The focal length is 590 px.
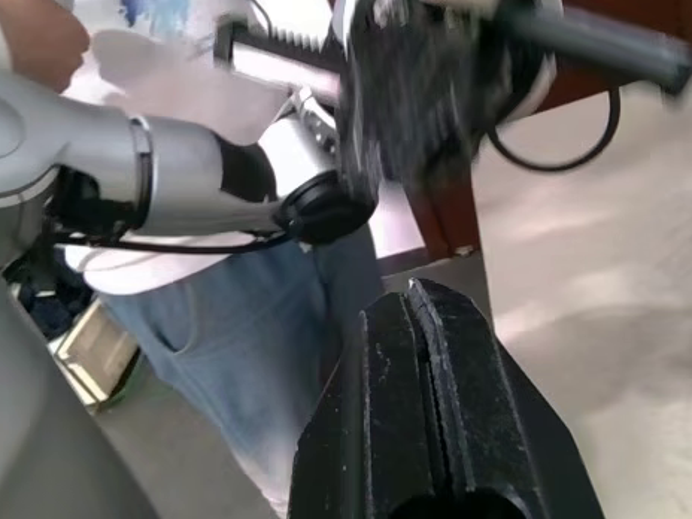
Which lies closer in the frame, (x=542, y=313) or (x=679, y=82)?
(x=679, y=82)

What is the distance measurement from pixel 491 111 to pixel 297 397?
2.008ft

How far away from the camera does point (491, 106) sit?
15.8 cm

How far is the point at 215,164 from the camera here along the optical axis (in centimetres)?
32.2

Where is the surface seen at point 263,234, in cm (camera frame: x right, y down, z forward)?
(-5.4, -1.6, 39.0)

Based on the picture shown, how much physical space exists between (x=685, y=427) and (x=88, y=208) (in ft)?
1.043

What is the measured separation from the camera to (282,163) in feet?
1.133

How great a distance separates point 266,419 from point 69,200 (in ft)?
1.578

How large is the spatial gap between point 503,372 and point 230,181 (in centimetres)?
27.6

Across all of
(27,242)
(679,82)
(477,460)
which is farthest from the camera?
(27,242)

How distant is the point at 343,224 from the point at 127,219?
123mm

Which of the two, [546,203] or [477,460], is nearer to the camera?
[477,460]

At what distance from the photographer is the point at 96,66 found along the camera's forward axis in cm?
49.6

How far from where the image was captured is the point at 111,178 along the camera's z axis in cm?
29.5

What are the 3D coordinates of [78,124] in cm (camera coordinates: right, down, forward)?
(-13.0, -6.6, 28.7)

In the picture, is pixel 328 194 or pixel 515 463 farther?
pixel 328 194

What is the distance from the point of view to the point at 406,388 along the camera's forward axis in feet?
0.226

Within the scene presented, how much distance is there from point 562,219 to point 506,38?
359mm

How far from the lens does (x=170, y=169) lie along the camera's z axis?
1.009 ft

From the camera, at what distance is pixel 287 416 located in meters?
0.728

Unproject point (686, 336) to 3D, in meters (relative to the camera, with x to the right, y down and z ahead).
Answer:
(0.196, 0.044, 0.333)

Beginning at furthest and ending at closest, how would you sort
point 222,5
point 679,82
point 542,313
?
point 222,5
point 542,313
point 679,82

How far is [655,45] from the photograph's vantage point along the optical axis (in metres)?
0.146
